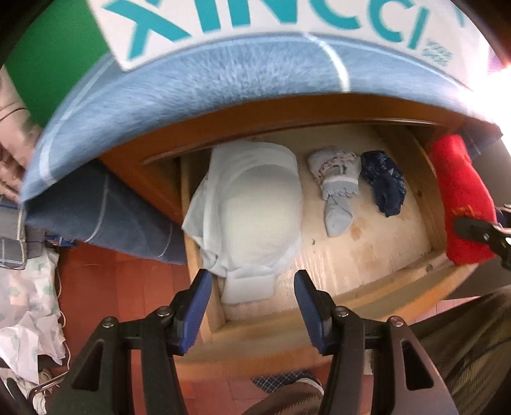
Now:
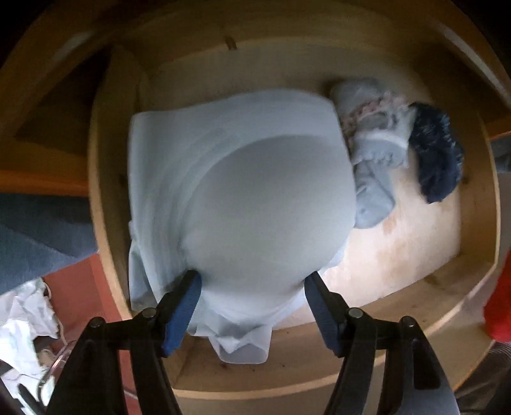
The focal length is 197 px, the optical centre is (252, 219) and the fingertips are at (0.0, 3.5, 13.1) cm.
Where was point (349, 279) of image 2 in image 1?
[333, 270]
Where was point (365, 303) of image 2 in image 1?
[349, 289]
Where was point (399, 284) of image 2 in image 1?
[376, 274]
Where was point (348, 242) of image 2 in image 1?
[328, 246]
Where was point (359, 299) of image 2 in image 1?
[344, 285]
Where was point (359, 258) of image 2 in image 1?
[338, 256]
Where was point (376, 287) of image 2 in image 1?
[356, 276]
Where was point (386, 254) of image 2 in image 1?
[359, 253]
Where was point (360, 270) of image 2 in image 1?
[341, 264]
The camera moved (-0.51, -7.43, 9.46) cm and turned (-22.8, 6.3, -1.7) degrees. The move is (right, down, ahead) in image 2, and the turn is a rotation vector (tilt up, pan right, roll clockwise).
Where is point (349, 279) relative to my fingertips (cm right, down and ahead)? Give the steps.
Same point in image 1: (333, 270)
Lens distortion: significant, but it mostly cancels in the depth
With the camera's turn undone = (333, 270) rotated by (22.8, -6.3, 1.7) degrees = (307, 192)
Shift in y = 192 − 279 = -87 px
Pixels from centre = 192 − 219 = -27 px
Depth = (focal length × move down − pixels from centre × move ahead) / shift = (197 × (-7.43) − (-27) × 9.46) / (-87) = (-1463.71 − (-255.42)) / (-87) = -1208.29 / (-87) = 13.9 cm
Right of the camera ≈ 7.8 cm
Down from the camera ≈ 4.8 cm
Offset = (right, down, depth) − fingertips = (7.8, 4.8, 13.9) − (0.0, 3.5, 13.1) = (7.8, 1.3, 0.8) cm
Between the fingers? no
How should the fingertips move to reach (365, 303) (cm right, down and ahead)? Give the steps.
Same point in image 1: (349, 289)
Lens distortion: significant, but it mostly cancels in the depth
With the camera's turn undone = (349, 289) rotated by (22.8, -6.3, 1.7) degrees = (318, 209)
Shift in y = 209 − 303 = -94 px
Pixels from centre = 209 − 219 = -10 px
Depth = (focal length × move down − pixels from centre × move ahead) / shift = (197 × (-7.43) − (-10) × 9.46) / (-94) = (-1463.71 − (-94.6)) / (-94) = -1369.11 / (-94) = 14.6 cm
Right of the camera ≈ 10.3 cm
Down from the camera ≈ 7.7 cm
Offset = (right, down, depth) − fingertips = (10.3, 7.7, 14.6) − (0.0, 3.5, 13.1) = (10.3, 4.2, 1.5) cm
Between the fingers? no
